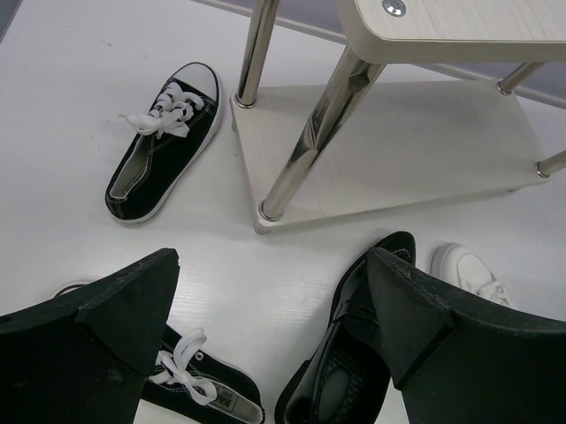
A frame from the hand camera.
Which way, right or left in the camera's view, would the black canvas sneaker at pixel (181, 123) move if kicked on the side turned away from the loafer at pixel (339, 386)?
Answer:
right
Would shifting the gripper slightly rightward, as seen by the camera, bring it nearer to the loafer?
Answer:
yes
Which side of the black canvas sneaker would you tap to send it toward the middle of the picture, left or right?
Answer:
left
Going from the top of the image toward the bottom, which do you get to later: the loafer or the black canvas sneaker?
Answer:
the loafer
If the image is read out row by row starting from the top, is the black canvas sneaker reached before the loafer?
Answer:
yes
